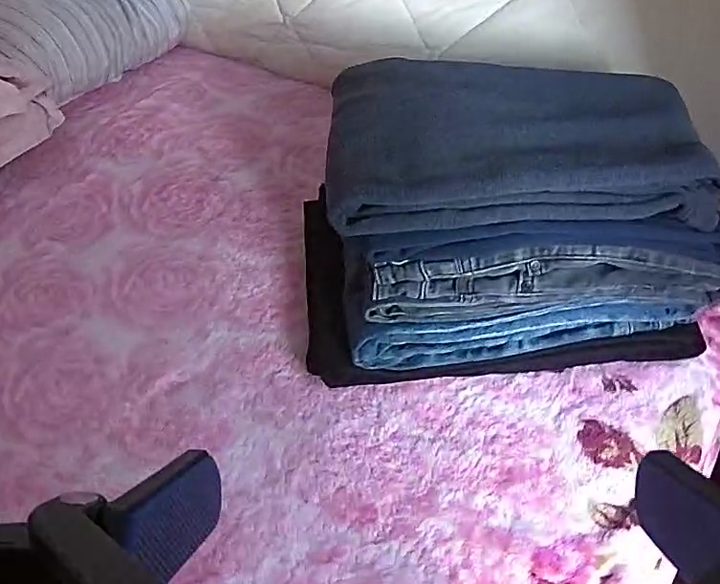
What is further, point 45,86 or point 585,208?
point 45,86

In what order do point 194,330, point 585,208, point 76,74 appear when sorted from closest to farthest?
point 585,208
point 194,330
point 76,74

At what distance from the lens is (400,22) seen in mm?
848

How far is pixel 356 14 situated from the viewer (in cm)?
87.6

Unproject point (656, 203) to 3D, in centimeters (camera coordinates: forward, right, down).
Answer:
(52.8, 23.4, -7.2)

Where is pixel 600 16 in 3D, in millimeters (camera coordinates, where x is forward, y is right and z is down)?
(727, 263, -313)

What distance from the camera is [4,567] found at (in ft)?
0.293

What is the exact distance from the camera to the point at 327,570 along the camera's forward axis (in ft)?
1.754

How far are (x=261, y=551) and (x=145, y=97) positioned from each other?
76.2cm

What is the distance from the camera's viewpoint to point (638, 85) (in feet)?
2.006

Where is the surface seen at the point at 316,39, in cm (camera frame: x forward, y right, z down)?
(93.1, -6.5, -34.4)

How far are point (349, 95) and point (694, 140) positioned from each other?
0.321 metres

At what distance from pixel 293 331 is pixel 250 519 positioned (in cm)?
20.7

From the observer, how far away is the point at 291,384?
665 millimetres

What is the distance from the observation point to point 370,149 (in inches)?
23.25

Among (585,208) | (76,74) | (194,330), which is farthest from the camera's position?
(76,74)

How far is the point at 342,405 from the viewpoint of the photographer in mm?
642

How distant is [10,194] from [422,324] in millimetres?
654

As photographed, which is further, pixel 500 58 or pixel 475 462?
pixel 500 58

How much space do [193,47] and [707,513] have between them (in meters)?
1.178

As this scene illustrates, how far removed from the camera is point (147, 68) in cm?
112.1

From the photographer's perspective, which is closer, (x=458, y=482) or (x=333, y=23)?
(x=458, y=482)

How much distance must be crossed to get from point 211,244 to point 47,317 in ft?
0.685
